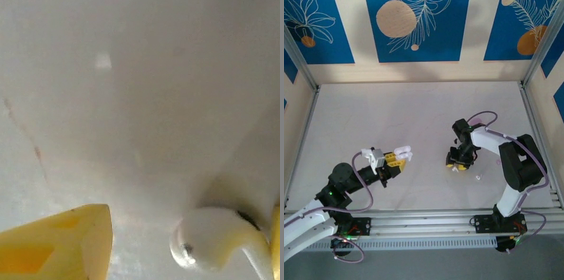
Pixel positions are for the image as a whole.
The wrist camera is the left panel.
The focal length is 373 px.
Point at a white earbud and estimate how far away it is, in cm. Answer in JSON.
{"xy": [212, 241], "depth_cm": 9.0}
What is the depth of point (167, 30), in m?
0.07
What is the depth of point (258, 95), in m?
0.07
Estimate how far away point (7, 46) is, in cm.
8.3
